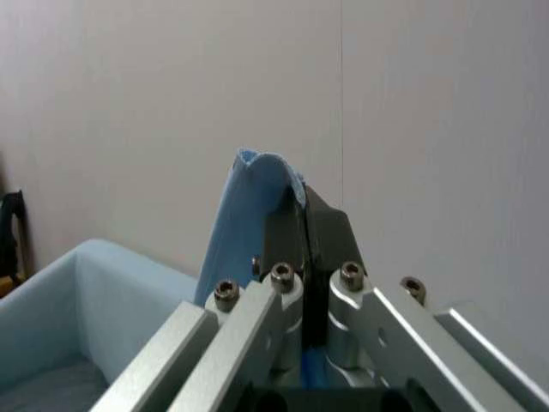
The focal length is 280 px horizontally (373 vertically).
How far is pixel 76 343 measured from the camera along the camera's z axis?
1175 millimetres

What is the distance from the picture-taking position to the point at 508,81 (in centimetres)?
36.5

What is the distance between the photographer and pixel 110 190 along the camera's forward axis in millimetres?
1132

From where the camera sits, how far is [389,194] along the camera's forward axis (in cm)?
48.4

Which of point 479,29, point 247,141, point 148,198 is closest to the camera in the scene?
point 479,29

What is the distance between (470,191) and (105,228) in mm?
1304

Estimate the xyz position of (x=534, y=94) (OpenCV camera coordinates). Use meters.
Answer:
(0.337, -0.108, 0.352)

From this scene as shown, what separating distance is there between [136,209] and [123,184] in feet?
0.336

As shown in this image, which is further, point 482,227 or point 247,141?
point 247,141

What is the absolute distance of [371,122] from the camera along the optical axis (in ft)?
1.588

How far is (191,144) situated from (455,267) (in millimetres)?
655

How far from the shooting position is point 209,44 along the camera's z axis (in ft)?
2.233

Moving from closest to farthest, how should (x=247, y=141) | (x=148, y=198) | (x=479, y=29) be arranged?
(x=479, y=29) < (x=247, y=141) < (x=148, y=198)

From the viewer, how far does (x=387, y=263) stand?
0.502m

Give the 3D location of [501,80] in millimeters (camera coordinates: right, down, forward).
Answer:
(309, -128, 369)

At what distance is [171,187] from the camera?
0.873 m

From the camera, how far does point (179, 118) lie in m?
0.796

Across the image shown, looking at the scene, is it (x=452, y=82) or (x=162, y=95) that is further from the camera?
(x=162, y=95)

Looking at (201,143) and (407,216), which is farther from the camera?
(201,143)

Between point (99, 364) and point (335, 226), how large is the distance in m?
1.359

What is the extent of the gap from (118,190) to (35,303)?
0.462 meters

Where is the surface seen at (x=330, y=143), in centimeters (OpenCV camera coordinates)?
(11.4, -9.2, 53.8)

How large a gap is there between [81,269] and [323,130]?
1.112 meters
